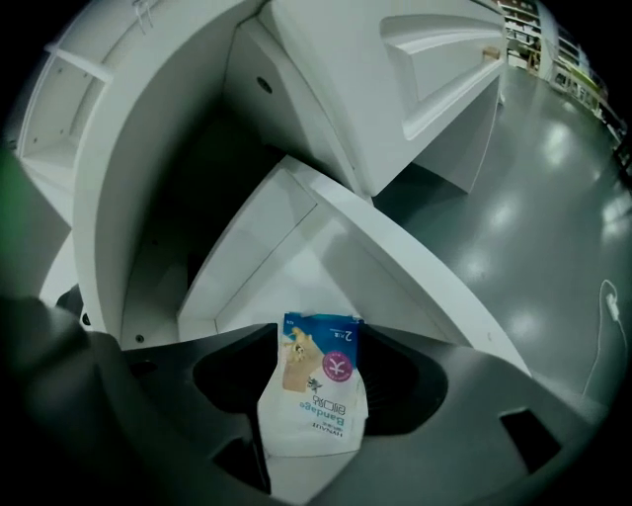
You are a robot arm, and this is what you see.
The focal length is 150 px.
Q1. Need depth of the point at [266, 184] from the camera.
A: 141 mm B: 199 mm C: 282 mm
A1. A

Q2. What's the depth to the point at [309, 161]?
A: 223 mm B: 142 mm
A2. B

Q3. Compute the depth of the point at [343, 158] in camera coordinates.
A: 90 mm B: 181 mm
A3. A

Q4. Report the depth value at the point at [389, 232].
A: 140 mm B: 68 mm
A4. B

